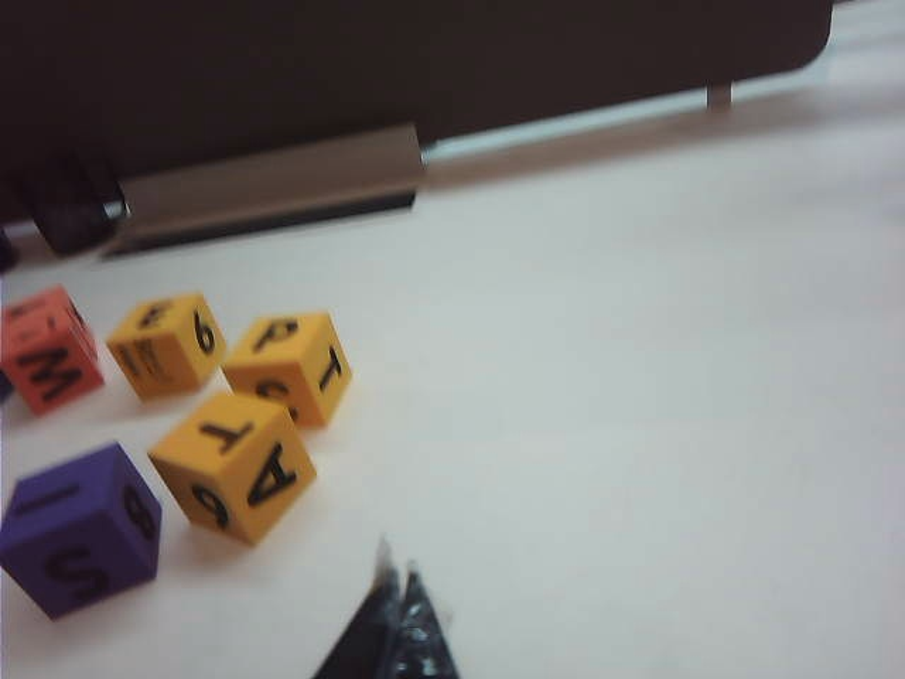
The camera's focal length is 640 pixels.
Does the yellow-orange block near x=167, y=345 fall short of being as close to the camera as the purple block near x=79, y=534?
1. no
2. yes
2
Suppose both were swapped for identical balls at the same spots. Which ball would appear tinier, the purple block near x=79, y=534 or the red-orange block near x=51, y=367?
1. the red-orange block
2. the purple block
1
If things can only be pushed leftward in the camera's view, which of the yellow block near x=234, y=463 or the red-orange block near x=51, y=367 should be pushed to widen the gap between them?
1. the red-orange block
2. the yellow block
1
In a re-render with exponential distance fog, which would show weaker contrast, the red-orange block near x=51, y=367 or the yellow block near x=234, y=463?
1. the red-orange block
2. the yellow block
1
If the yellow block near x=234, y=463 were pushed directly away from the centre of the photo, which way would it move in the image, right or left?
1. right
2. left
2
